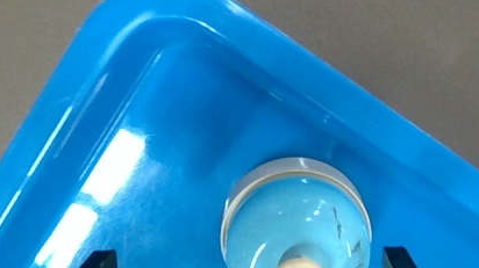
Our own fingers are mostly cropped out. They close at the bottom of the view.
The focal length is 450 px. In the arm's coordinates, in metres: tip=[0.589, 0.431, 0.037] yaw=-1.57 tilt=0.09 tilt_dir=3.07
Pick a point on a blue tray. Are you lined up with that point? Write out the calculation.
Blue tray: pixel (177, 92)
Where the gripper would land: (250, 251)
Error right in the picture: about -0.031 m
Error up in the picture: about 0.055 m
Picture right, in the arm's axes = (cos(yaw), sin(yaw)) = (cos(-1.57), sin(-1.57)) = (0.001, -1.000)
Picture up, in the arm's axes = (-sin(yaw), cos(yaw)) = (1.000, 0.001)
Move = error right * picture right + error up * picture up = -0.031 * (0.001, -1.000) + 0.055 * (1.000, 0.001) = (0.055, 0.031) m
Goal = tip + move = (0.589, 0.431) + (0.055, 0.031) = (0.644, 0.462) m
Distance to move = sqrt(0.055^2 + 0.031^2) = 0.063 m
Lined up (within 0.02 m)? 0.063 >= 0.02, so no
